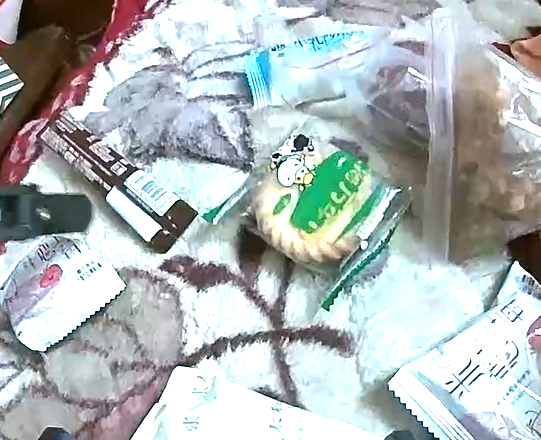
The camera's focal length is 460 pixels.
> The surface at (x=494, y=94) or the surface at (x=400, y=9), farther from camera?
The surface at (x=400, y=9).
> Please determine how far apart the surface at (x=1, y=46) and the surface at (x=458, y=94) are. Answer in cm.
84cm.
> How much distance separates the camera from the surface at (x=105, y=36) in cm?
41cm.
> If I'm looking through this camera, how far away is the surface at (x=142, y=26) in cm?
34cm.
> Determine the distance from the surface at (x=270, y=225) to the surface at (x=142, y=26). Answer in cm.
24cm.
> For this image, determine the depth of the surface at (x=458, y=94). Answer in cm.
16cm.
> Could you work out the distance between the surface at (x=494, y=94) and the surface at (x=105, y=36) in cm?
37cm.
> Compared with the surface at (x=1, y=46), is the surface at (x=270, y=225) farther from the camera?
No.
